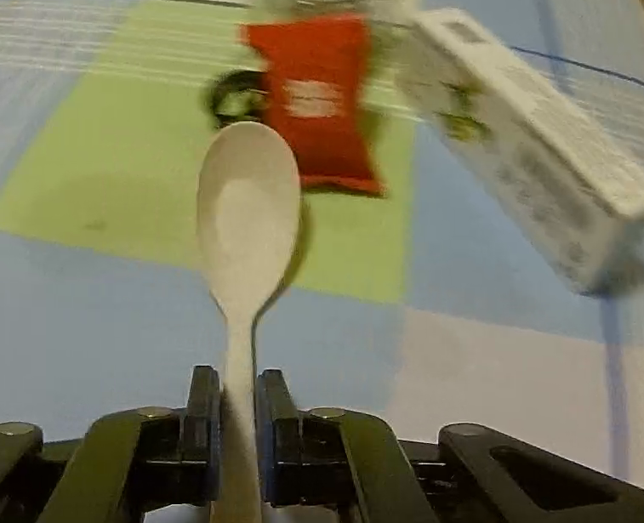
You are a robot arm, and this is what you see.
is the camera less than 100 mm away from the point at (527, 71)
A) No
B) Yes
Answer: A)
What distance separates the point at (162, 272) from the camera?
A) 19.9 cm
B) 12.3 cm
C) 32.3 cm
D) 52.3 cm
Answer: A)
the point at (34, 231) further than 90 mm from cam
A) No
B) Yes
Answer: B)
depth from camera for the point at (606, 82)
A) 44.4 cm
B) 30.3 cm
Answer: B)
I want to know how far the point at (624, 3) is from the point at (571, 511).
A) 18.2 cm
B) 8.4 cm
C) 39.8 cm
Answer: C)
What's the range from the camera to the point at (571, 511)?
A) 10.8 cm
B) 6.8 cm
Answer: B)
